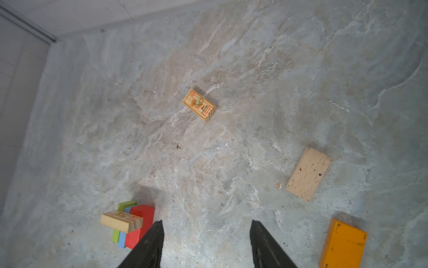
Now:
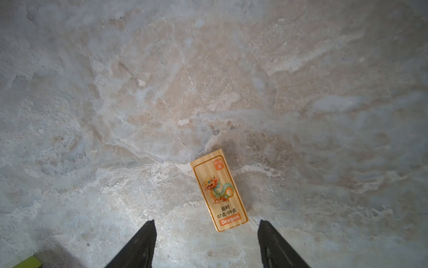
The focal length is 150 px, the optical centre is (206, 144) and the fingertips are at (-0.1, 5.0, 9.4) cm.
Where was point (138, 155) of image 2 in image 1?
[163, 119]
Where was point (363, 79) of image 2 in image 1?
[234, 30]
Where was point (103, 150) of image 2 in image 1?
[148, 127]
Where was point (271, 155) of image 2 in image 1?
[215, 79]
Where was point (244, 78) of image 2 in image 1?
[191, 62]
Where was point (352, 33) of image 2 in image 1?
[221, 21]
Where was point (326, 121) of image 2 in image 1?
[229, 52]
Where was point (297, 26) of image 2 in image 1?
[201, 34]
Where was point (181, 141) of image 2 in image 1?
[177, 101]
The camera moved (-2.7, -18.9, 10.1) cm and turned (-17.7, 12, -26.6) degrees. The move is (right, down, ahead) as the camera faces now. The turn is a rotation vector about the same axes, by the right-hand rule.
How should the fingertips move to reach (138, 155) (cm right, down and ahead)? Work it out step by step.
Same point in image 1: (163, 119)
Lens distortion: small
With the camera's turn undone = (163, 119) rotated by (17.7, -12, 26.6) degrees = (151, 34)
Disparity in y = 34 − 155 = -121 px
Pixels from centre = 34 − 144 = -110 px
Depth = (focal length × move down − pixels from centre × move ahead) / disparity = (150 × (-18.9) − (-110) × 10.1) / (-121) = (-2835 − (-1111)) / (-121) = -1724 / (-121) = 14.2 cm
Right of the camera = (x − centre x) × depth / focal length = (138 − 206) × 14.2 / 150 = -6.4 cm
Down from the camera = (y − centre y) × depth / focal length = (155 − 144) × 14.2 / 150 = 1.0 cm
Offset = (right, down, depth) − fingertips = (-6.4, 1.0, 14.2) − (-0.1, 5.0, 9.4) = (-6.3, -4.0, 4.8) cm
Is that point where the fingertips would close? no
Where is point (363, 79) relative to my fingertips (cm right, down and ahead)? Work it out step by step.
Same point in image 1: (234, 30)
Lens distortion: small, but non-square pixels can throw off triangulation
Depth by eye ≈ 12.2 cm
Right of the camera ≈ 12.8 cm
Down from the camera ≈ -4.9 cm
Offset = (right, down, depth) − fingertips = (12.8, -4.9, 12.2) − (-0.1, 5.0, 9.4) = (12.9, -9.9, 2.8) cm
Is that point where the fingertips would close? no
